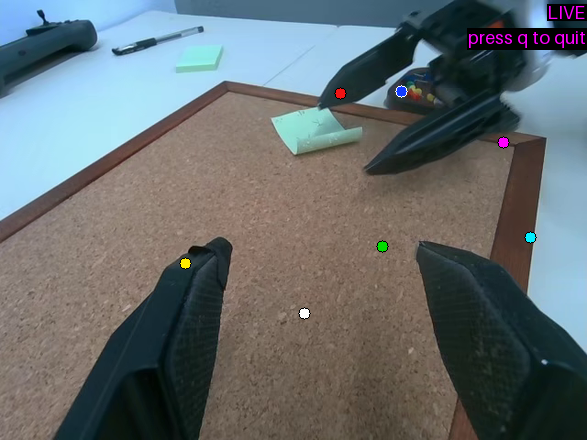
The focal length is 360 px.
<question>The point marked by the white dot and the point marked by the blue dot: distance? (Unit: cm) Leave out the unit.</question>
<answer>25</answer>
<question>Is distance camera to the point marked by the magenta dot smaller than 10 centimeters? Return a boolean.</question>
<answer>False</answer>
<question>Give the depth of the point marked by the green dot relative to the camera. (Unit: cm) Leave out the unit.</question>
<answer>20</answer>
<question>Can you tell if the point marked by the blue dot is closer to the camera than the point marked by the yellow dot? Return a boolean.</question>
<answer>False</answer>
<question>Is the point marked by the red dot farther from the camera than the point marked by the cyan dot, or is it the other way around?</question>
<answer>point marked by the red dot</answer>
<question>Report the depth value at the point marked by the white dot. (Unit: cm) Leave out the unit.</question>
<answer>17</answer>
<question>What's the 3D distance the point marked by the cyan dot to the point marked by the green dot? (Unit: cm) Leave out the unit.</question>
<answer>8</answer>
